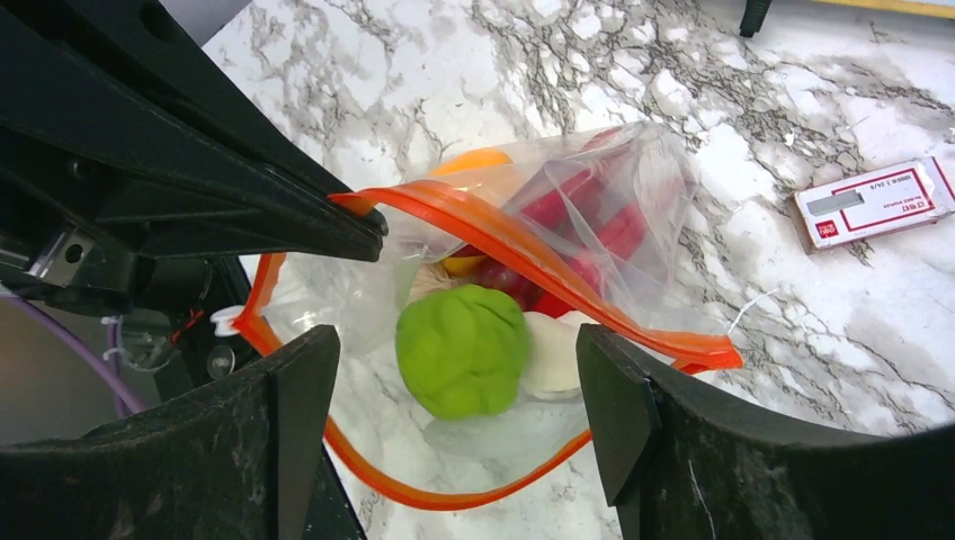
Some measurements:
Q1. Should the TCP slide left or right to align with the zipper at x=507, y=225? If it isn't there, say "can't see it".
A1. right

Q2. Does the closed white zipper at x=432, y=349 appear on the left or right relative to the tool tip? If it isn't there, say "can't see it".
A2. can't see it

